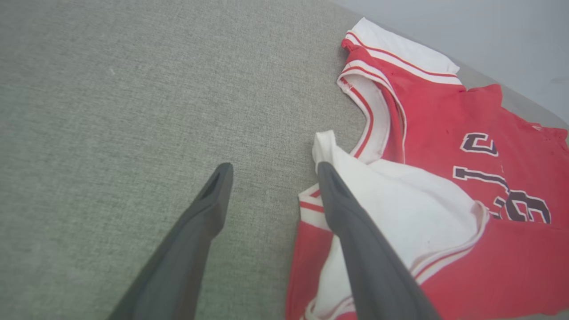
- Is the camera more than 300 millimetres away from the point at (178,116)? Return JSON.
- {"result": false}
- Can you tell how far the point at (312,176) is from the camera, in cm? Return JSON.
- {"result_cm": 15.4}
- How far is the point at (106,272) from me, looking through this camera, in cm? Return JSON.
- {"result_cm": 10.3}
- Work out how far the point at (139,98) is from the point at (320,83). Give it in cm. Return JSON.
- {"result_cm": 14.4}
